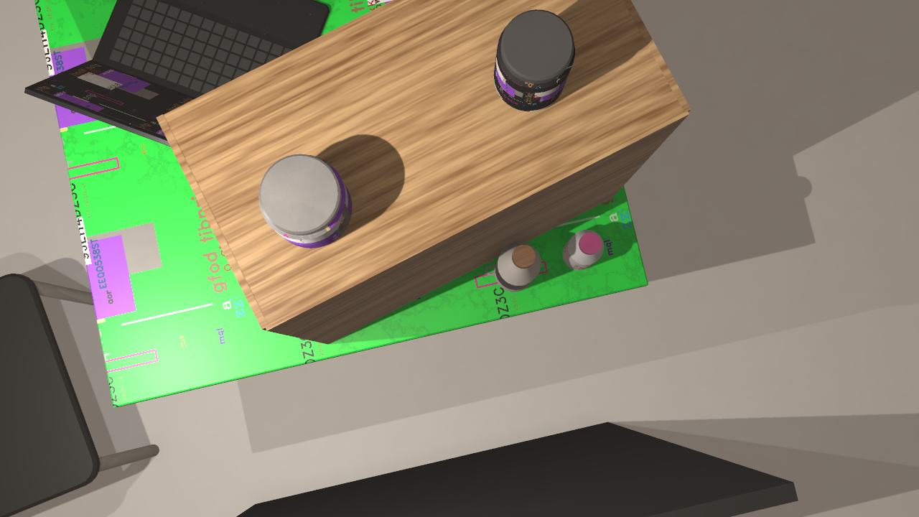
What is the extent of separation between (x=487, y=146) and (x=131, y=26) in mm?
808

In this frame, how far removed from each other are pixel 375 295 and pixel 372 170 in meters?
0.222

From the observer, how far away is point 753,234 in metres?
2.587

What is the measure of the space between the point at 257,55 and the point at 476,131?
26.21 inches

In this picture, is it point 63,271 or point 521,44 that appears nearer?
point 521,44

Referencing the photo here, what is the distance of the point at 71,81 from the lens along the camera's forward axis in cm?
155.3

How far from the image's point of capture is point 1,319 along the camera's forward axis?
2096 mm

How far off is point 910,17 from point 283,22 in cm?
170.6

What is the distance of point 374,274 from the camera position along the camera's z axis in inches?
43.00

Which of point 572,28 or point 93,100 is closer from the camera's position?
point 572,28

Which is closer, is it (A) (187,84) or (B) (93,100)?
(B) (93,100)

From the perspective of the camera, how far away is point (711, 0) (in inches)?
104.21

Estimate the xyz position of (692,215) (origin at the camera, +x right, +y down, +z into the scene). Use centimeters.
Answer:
(56.0, -10.4, 259.1)

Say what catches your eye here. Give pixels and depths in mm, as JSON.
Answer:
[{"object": "bottle", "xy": [517, 266], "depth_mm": 1422}]

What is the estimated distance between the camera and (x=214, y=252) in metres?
1.639

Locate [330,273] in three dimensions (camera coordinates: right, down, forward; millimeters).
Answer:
(-131, 16, 1092)

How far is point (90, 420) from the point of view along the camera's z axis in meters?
2.531

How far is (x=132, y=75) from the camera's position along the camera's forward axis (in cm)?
165.1
